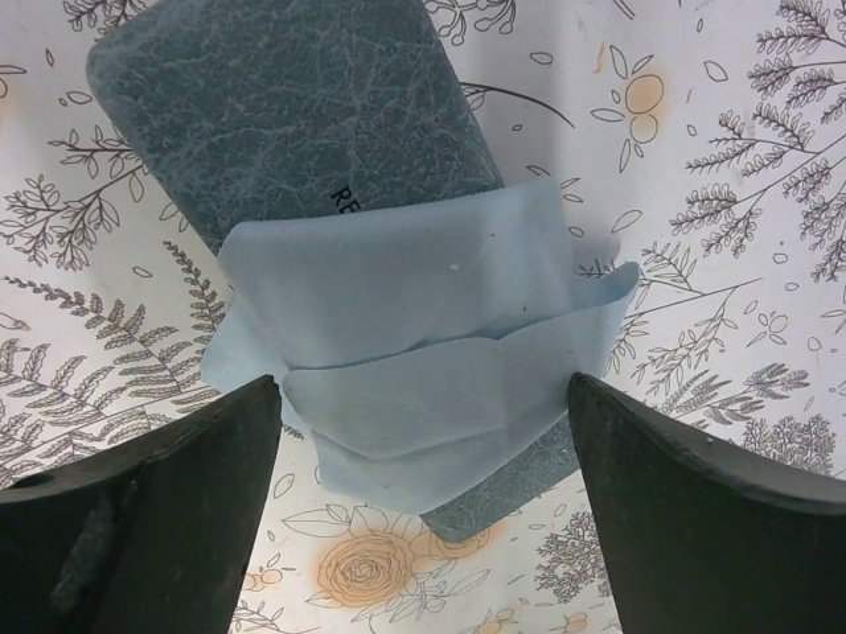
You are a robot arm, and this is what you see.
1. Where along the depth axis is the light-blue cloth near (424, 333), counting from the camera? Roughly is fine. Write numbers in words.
One hundred thirty millimetres.
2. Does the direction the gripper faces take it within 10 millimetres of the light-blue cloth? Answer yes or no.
No.
